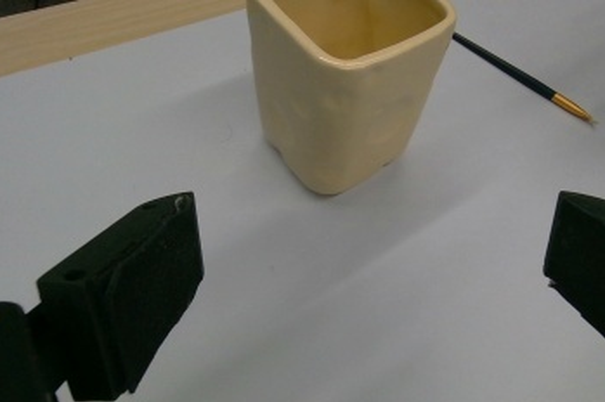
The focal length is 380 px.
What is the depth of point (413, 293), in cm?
22.7
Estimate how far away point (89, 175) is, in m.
0.241
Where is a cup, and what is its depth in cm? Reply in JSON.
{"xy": [351, 85], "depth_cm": 16.3}
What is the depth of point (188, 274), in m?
0.083
